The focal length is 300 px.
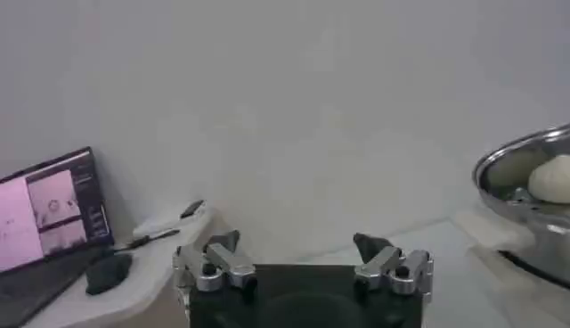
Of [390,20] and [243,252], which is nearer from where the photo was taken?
[390,20]

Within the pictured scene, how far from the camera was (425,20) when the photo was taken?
59.9 cm

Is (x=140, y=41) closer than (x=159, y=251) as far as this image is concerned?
No

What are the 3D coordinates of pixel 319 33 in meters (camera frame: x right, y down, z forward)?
(0.072, -0.288, 0.629)

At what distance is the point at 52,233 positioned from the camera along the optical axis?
29.39 inches

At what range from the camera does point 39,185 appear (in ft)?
2.492

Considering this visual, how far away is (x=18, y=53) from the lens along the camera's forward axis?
71.7cm

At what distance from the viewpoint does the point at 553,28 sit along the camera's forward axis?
575 mm

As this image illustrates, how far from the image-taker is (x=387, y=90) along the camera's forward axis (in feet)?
2.103

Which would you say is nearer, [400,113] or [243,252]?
[400,113]

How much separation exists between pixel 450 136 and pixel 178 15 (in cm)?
66.3

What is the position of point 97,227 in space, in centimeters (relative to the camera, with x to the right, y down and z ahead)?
(-46.8, 14.9, 72.5)

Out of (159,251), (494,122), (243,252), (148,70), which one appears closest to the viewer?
(159,251)

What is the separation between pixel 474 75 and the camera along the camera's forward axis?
2.014ft

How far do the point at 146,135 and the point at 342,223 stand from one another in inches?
20.90

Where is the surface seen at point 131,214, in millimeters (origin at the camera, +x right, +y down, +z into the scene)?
(-411, 124, 778)

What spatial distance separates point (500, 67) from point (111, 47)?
862 millimetres

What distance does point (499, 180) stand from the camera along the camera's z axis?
0.426m

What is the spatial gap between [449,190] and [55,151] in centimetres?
98.9

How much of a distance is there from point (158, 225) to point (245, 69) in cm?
41.6

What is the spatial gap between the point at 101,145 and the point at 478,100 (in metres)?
0.897

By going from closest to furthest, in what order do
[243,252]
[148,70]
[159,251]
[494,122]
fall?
[159,251], [494,122], [148,70], [243,252]

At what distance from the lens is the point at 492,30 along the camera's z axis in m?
0.589
